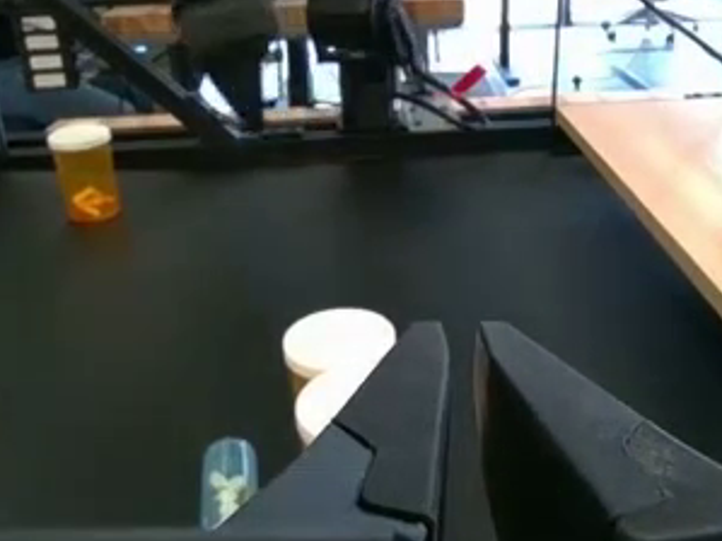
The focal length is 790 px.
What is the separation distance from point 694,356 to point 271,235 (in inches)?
12.38

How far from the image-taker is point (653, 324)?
451mm

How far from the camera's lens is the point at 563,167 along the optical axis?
700 mm

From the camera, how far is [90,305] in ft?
1.687

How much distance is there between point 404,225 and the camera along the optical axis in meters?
0.603

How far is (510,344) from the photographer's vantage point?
0.096m

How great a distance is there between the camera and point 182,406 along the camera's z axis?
16.22 inches

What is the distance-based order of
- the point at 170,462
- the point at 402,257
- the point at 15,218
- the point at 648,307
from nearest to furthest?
1. the point at 170,462
2. the point at 648,307
3. the point at 402,257
4. the point at 15,218

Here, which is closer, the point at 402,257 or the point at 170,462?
the point at 170,462

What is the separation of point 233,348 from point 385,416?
391 millimetres

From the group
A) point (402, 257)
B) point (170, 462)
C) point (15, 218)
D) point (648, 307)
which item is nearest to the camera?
point (170, 462)

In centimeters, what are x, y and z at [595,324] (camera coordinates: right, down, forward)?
(13.8, 3.1, 45.4)

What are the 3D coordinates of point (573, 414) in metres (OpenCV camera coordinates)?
(0.021, 0.014, 0.076)

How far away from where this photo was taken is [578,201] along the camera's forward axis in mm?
623

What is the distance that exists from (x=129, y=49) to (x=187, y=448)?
423 millimetres

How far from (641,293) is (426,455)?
45.1cm

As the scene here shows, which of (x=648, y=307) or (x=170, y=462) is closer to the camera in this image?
(x=170, y=462)

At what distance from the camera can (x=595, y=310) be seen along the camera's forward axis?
471mm

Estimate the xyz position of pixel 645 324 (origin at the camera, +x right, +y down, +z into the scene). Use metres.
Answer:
(0.167, 0.031, 0.451)

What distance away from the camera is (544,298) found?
48.7 cm

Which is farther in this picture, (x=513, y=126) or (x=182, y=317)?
(x=513, y=126)

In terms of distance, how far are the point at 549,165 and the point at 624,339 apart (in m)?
0.296

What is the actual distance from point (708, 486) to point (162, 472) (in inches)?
13.21
